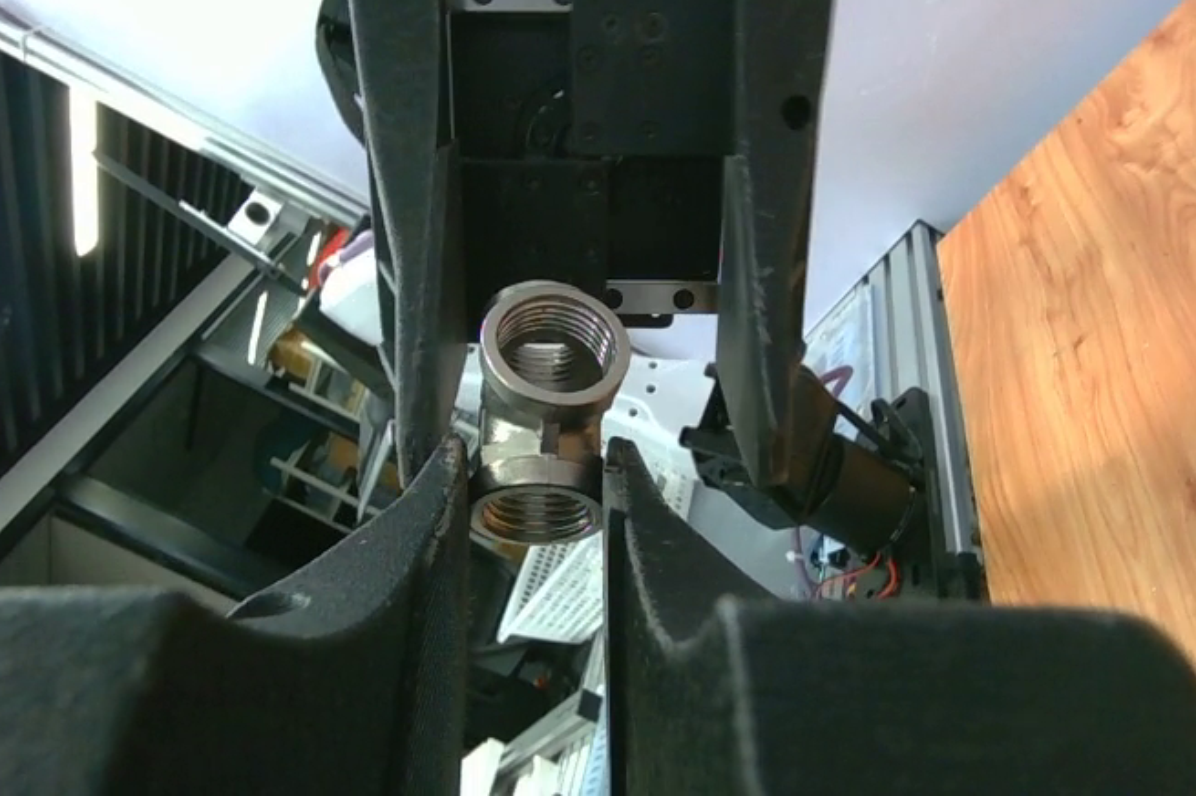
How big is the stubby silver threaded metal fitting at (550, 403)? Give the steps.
True span ≈ 4.6 cm
Opposite edges: (542, 543), (558, 283)
Span in the image = sqrt((558 - 542)^2 + (543 - 283)^2) = 260 px
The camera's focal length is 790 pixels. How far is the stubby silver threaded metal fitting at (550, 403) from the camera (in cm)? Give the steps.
Distance = focal length * true span / span in the image = 790 * 4.6 / 260 = 14.0 cm
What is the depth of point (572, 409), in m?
0.131
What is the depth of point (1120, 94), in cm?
51.7
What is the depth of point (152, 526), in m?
3.972
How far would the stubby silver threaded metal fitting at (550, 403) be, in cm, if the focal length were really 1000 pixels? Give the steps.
Distance = focal length * true span / span in the image = 1000 * 4.6 / 260 = 17.7 cm
